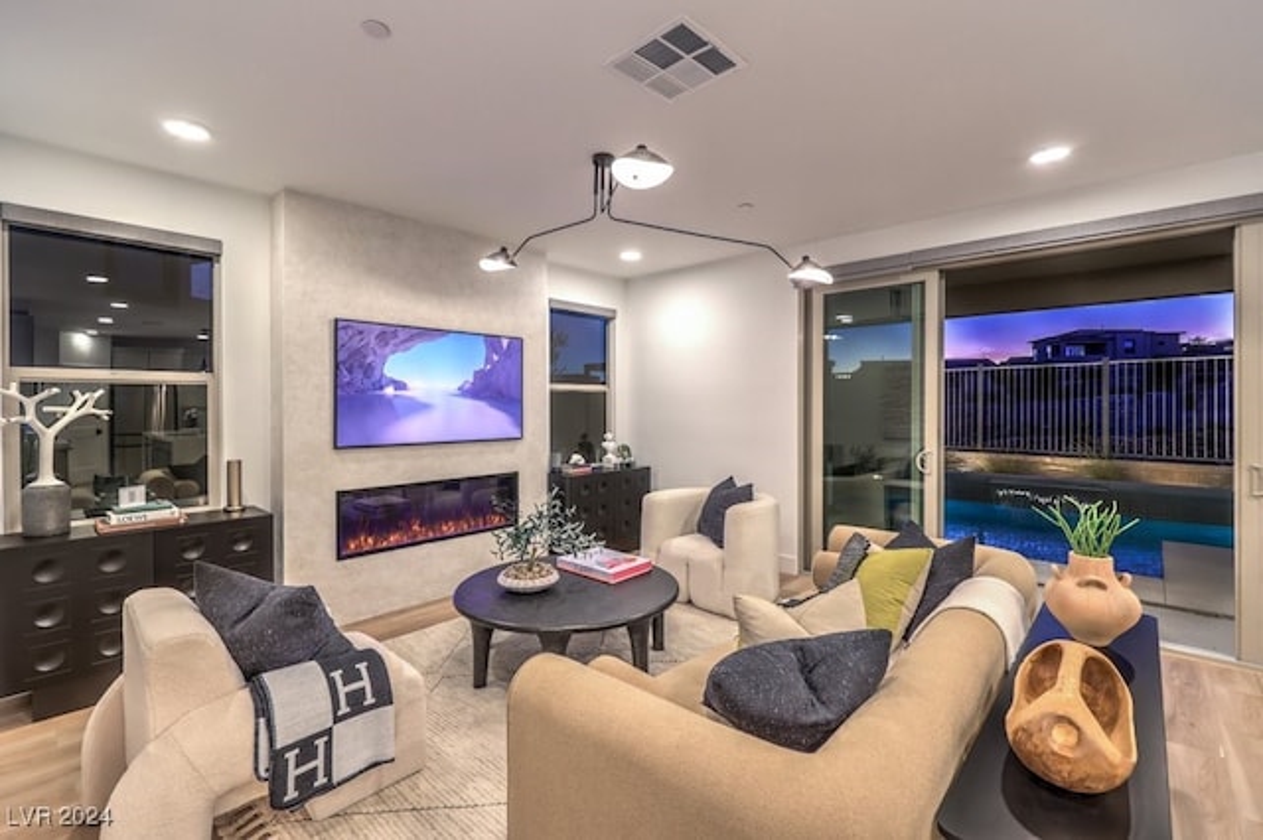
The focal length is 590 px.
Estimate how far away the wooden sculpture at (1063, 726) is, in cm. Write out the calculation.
Edge pixels: (1071, 639), (1071, 792)
Physical span: about 30.7 cm
Span in the image = 792 - 639 = 153 px
Distance from the camera = focal length * physical span / span in the image = 590 * 30.7 / 153 = 118.4 cm
